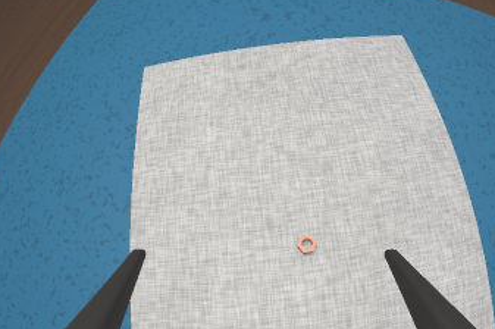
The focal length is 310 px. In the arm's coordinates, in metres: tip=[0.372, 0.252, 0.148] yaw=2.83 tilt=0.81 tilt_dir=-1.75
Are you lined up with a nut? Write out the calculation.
Nut: pixel (310, 240)
Where the gripper would land if it went straight down: (278, 283)
Gap right in the picture ~ 0.031 m
Gap up in the picture ~ 0.040 m
Picture right, in the arm's axes = (cos(yaw), sin(yaw)) = (cos(2.83), sin(2.83)) = (-0.952, 0.307)
Picture up, in the arm's axes = (-sin(yaw), cos(yaw)) = (-0.307, -0.952)
Move = gap right * picture right + gap up * picture up = 0.031 * (-0.952, 0.307) + 0.040 * (-0.307, -0.952) = (-0.042, -0.029) m
Target = tip + move = (0.372, 0.252) + (-0.042, -0.029) = (0.330, 0.223) m
Distance to move = sqrt((-0.042)**2 + (-0.029)**2) = 0.051 m
Lined up (within 0.02 m)? 0.051 >= 0.02, so no
